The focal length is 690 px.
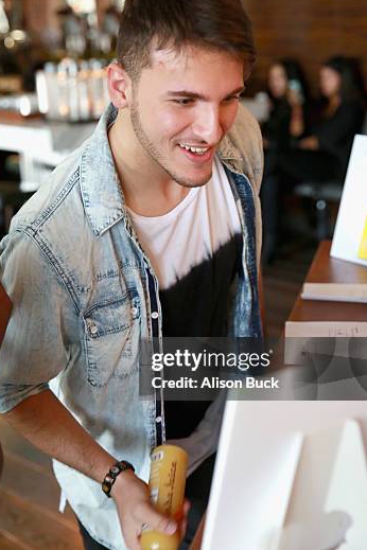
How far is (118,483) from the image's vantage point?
111 centimetres

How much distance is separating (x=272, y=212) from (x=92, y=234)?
137 inches

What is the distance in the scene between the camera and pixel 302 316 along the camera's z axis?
1.49m

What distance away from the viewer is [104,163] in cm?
118

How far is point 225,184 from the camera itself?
1.43m

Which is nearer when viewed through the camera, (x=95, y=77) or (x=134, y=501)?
(x=134, y=501)

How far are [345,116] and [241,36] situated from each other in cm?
340

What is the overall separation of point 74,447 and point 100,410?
5.1 inches

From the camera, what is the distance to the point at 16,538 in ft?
7.22

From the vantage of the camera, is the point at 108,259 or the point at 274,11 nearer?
the point at 108,259

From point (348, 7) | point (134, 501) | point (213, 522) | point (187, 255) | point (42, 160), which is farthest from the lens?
point (348, 7)

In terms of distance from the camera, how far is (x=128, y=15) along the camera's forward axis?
1.14m

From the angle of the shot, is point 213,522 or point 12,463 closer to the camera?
point 213,522

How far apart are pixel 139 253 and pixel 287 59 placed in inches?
169

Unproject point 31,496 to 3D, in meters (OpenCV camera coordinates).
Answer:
(-0.53, 0.77, 2.42)

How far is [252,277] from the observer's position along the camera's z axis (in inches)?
58.3

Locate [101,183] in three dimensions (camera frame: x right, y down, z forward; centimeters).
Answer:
(-14, -15, 117)

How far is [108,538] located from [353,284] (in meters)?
0.77

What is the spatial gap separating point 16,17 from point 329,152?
394cm

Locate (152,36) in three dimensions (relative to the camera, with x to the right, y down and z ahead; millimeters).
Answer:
(-49, -376, 1085)

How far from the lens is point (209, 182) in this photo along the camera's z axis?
1.41m

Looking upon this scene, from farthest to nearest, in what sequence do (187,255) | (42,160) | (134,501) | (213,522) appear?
(42,160), (187,255), (134,501), (213,522)

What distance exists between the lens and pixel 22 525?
7.43ft
